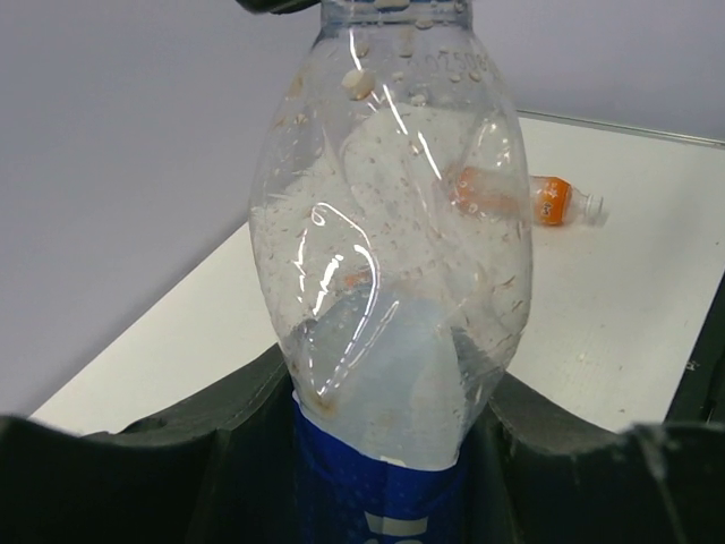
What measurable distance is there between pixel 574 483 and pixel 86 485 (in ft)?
0.150

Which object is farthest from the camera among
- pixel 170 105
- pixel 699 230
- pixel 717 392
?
pixel 170 105

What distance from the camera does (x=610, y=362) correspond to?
0.520 meters

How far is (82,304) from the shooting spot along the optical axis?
0.724 metres

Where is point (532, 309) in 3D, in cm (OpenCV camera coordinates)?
(21.2, 4.7, 59.3)

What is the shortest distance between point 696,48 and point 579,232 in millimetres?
336

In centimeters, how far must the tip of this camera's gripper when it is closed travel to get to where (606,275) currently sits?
54.0

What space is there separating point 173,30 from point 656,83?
733 millimetres

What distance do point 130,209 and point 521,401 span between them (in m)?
0.749

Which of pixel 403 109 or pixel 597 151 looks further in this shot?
pixel 597 151

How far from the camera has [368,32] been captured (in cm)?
7.7

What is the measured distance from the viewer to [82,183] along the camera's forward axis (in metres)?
0.672

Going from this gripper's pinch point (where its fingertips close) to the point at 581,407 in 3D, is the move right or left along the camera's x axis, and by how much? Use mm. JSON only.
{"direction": "right", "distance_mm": 224}

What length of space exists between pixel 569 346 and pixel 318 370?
1.729 feet

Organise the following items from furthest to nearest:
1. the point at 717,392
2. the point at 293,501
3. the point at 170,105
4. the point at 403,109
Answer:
1. the point at 170,105
2. the point at 717,392
3. the point at 293,501
4. the point at 403,109

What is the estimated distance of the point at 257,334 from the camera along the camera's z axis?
69.5 centimetres

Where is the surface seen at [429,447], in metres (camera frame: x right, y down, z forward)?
(0.011, 0.029, 0.081)

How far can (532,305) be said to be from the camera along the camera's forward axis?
0.597 metres

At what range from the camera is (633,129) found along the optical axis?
78.3 centimetres

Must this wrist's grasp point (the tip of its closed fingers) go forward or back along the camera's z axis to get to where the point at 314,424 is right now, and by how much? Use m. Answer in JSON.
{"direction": "back", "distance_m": 0.061}

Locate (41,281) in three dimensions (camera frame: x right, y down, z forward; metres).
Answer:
(-0.421, 0.013, 0.674)

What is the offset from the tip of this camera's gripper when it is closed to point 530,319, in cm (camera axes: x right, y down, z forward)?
(20.0, 3.9, 43.6)

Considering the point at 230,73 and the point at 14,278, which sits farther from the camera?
the point at 230,73

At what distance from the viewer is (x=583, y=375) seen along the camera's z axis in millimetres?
518

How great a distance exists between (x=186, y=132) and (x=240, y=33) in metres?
0.175

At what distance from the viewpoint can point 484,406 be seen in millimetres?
86

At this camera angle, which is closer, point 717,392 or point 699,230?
point 717,392
